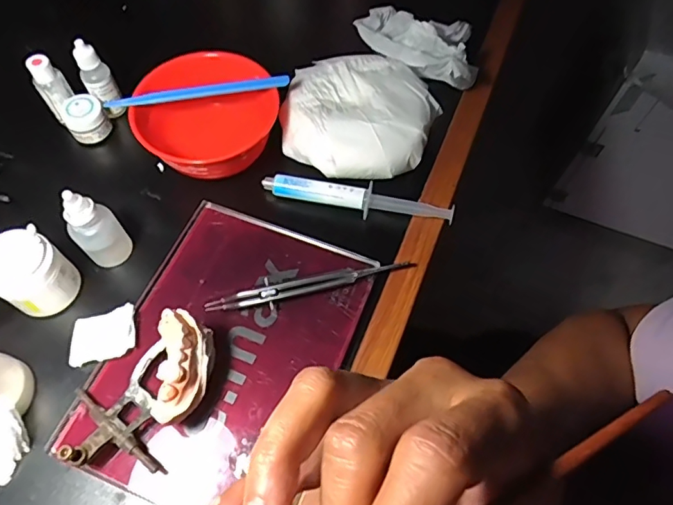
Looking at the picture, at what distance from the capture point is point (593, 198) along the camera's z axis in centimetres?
121.1

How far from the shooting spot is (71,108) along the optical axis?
0.412 m

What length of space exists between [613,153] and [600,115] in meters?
0.126

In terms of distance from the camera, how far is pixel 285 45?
0.639 m

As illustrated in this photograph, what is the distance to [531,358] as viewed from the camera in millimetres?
326

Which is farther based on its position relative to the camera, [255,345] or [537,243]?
[537,243]

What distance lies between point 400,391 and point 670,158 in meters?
1.089

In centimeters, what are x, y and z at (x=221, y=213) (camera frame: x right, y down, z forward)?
(-8.8, -3.0, 39.2)

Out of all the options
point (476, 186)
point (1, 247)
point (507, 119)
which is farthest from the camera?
point (476, 186)

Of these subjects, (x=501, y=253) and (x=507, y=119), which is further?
(x=501, y=253)

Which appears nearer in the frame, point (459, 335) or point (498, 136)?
point (459, 335)

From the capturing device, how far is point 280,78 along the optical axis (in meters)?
0.390

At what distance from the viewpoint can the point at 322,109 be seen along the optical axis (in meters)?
0.401

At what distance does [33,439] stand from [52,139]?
0.250 m

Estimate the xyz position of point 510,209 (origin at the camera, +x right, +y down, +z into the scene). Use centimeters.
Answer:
(45.4, -11.2, 132.0)

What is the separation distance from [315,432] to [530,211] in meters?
1.263

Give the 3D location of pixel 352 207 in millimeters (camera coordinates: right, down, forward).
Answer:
(13, -35, 394)

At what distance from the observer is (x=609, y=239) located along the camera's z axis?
1.270 metres

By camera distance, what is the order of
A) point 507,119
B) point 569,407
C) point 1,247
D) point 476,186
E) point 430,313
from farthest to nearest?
point 476,186, point 507,119, point 430,313, point 1,247, point 569,407

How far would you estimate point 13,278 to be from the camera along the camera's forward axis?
32.5cm

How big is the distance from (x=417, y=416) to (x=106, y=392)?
24.1cm

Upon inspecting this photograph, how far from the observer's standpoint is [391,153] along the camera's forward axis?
1.282ft

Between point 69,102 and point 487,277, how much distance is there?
47.99 inches
